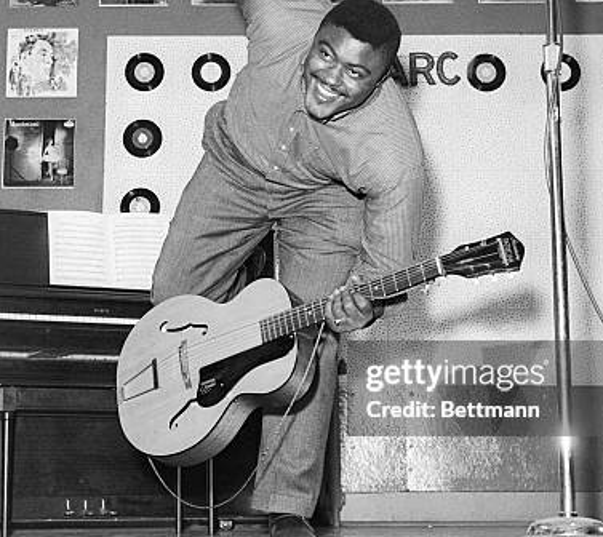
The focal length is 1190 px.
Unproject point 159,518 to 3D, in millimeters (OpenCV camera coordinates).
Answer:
(-472, 829, 3936)

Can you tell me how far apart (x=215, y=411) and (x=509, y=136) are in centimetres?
258

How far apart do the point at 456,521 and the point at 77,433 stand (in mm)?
1740

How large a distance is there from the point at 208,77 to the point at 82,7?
636 mm

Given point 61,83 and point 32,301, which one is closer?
point 32,301

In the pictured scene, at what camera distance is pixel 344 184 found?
2973mm

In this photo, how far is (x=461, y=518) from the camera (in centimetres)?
489

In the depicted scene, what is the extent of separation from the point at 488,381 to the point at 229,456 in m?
1.31

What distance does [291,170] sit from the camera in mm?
2977

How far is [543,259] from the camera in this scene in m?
5.07

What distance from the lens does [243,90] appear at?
3.02 m

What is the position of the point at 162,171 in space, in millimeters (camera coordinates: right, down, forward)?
(-595, -414, 5048)

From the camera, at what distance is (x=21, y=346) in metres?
3.89

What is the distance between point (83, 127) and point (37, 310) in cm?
135

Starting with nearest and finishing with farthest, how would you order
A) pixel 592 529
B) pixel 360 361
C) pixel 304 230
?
1. pixel 592 529
2. pixel 304 230
3. pixel 360 361

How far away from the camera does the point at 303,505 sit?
2971mm

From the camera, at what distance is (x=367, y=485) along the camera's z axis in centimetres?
493

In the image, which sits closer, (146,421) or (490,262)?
(490,262)

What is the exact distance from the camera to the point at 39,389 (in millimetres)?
3460

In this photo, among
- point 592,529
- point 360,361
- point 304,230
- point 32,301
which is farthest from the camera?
point 360,361

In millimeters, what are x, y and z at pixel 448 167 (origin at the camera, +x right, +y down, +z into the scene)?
(633, -438, 5127)

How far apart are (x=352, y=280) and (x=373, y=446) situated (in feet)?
7.59

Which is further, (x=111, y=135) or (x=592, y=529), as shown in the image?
(x=111, y=135)
